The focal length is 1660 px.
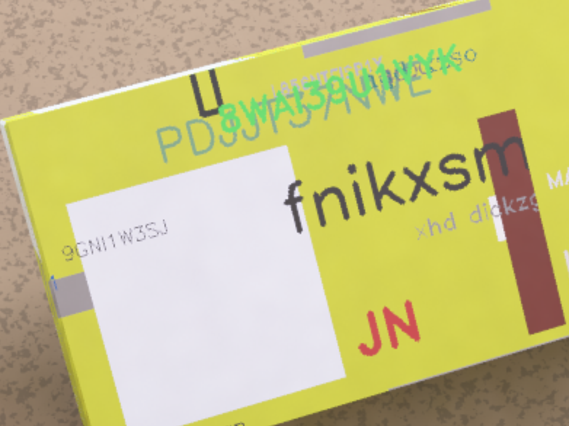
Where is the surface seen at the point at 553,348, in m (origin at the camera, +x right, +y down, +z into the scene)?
(0.083, 0.042, 0.513)

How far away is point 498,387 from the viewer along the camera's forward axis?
505 millimetres

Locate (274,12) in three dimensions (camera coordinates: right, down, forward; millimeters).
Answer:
(-4, -71, 590)

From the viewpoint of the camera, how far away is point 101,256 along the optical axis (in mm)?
430

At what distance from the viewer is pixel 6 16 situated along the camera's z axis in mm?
590

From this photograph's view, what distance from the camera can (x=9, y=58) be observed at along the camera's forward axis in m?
0.579

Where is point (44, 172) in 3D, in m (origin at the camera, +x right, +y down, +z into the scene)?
(-0.062, -0.010, 0.426)

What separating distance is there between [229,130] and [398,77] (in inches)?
1.87

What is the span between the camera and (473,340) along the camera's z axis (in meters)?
0.451

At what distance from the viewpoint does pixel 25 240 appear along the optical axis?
53.6 cm

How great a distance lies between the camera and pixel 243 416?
440 millimetres

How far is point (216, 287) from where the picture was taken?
1.432 feet

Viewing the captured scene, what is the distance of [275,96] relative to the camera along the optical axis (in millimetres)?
436
